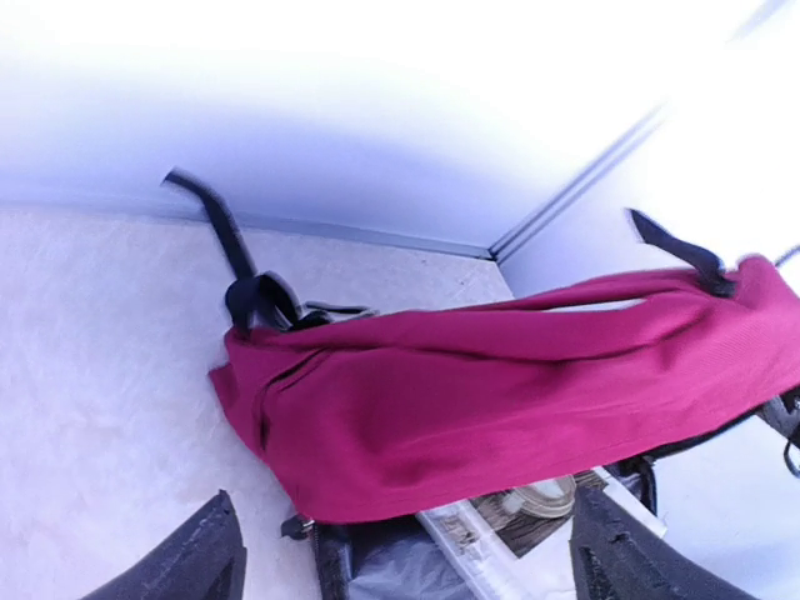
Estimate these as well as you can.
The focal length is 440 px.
Does the end effector need a leftward or rightward shift to align with the bag at (x=500, y=400)?
Answer: right
How much reach is still needed along the approach axis to get level with the bag at (x=500, y=400)?
Answer: approx. 8.3 centimetres
